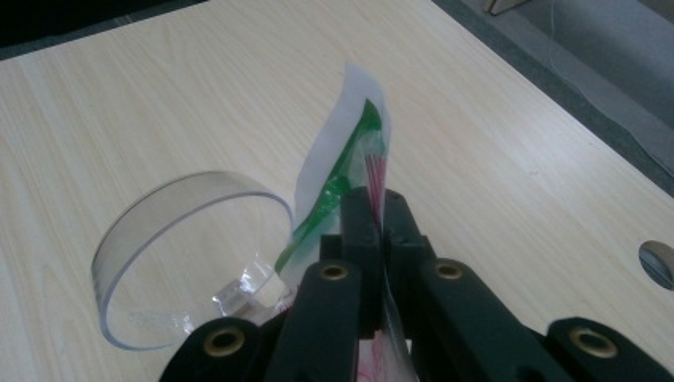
1. Quick one: the point at (x=336, y=280) nearer the lens than the lid near (x=191, y=239)?
A. No
B. Yes
B
2. Which of these two is further from the camera: the point at (x=512, y=118), the point at (x=94, y=229)?
A. the point at (x=512, y=118)
B. the point at (x=94, y=229)
A
3. Which is nearer to the camera, would you say: the point at (x=423, y=265) or the point at (x=511, y=190)?
A. the point at (x=423, y=265)
B. the point at (x=511, y=190)
A
4. the point at (x=625, y=198) further than 260 millimetres from cam
A. Yes
B. No
A
5. How far off is the point at (x=395, y=128) from whoever took this picture?
A. 372 millimetres
B. 258 millimetres
A
6. The lid near (x=191, y=239) is how far from the point at (x=512, y=118)?
A. 1149 millimetres
B. 2037 millimetres
C. 648 millimetres
D. 366 millimetres
D
7. Could you tell me how far apart the point at (x=94, y=229) and the point at (x=395, y=128) really are?
A. 561 millimetres
B. 1073 millimetres
C. 294 millimetres
C
